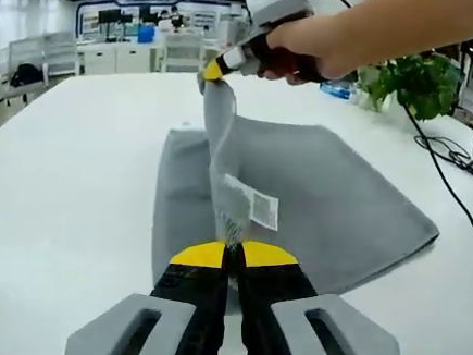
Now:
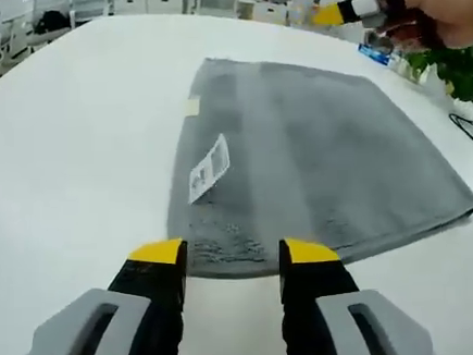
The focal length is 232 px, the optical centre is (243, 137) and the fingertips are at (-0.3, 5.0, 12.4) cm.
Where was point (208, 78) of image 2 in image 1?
[171, 150]
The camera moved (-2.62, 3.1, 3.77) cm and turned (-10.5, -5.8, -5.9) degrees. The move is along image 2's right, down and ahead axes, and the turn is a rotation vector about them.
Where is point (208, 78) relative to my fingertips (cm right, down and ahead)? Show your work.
Match in image 1: (171, 150)
Lens distortion: too large to triangulate
Depth ≈ 33.5 cm
Right of the camera ≈ -5.3 cm
Down from the camera ≈ -8.7 cm
From the fingertips = (right, down, depth) - fingertips = (-5.3, -8.7, 33.5) - (-0.3, 5.0, 12.4) = (-5.0, -13.7, 21.1) cm
Between the fingers? no
